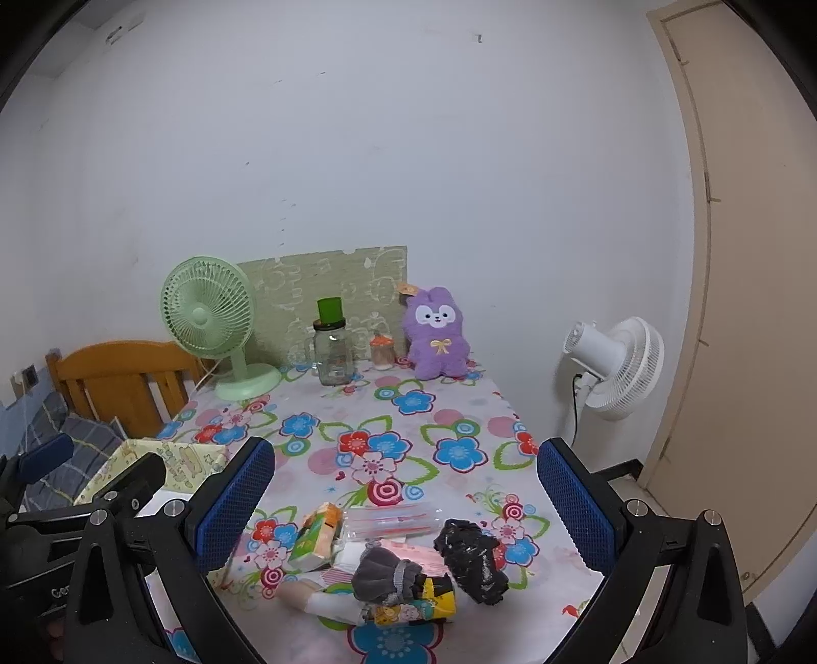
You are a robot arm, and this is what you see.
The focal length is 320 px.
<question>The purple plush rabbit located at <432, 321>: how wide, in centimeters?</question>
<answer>12.1 cm</answer>
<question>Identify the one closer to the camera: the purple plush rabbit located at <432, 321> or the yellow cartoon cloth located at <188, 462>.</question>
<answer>the yellow cartoon cloth</answer>
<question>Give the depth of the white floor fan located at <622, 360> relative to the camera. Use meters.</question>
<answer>0.658 m</answer>
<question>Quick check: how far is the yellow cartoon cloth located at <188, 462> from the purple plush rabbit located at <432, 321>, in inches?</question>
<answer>21.6 in</answer>
